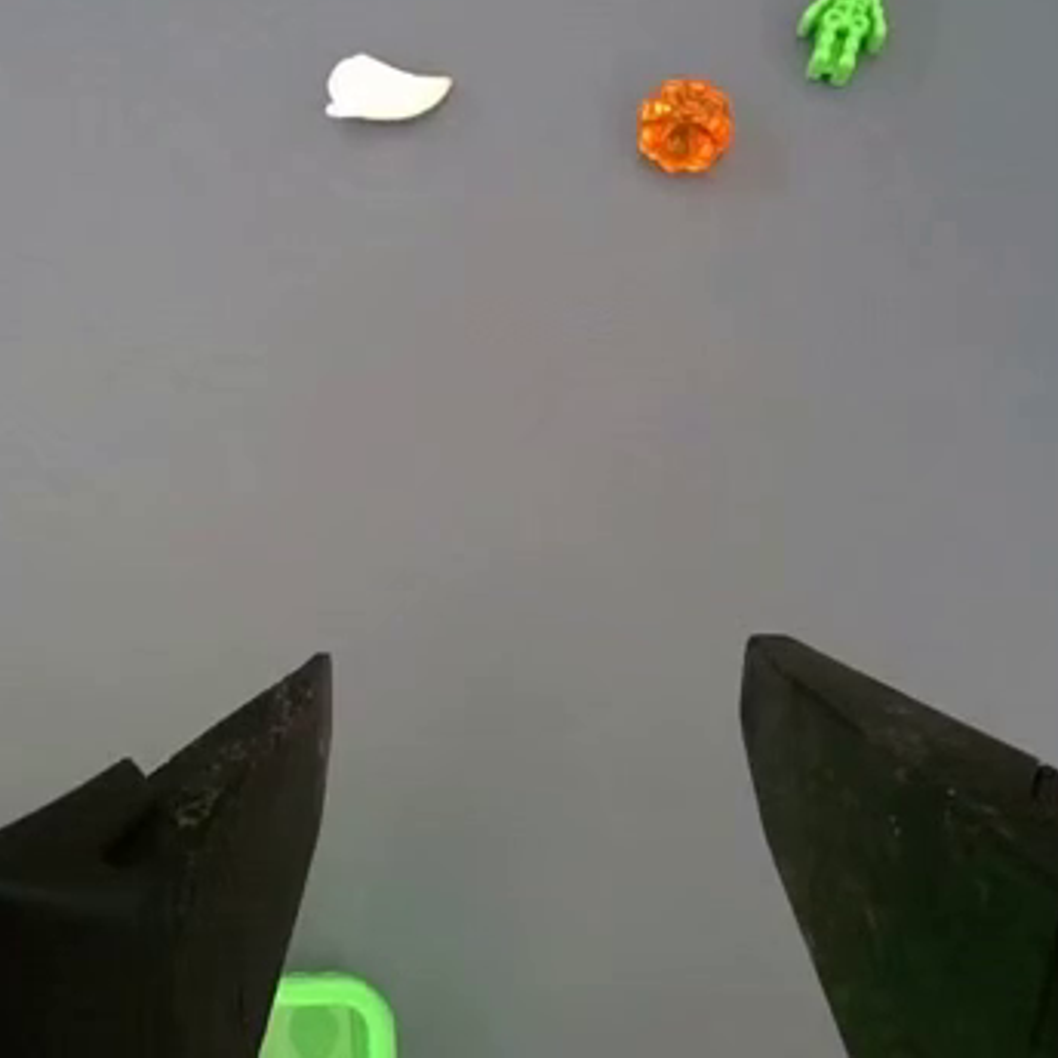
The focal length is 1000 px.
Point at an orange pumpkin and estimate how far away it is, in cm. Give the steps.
Position in the image: (684, 127)
Opposite edges: (684, 78), (684, 173)
Span in pixels = 173 - 78 = 95 px
Actual span ≈ 2.4 cm
Depth = focal length · actual span / span in pixels = 1000 · 2.4 / 95 = 25.3 cm
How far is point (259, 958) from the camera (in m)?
0.079
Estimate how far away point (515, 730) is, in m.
0.232
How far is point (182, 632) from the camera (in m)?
0.244
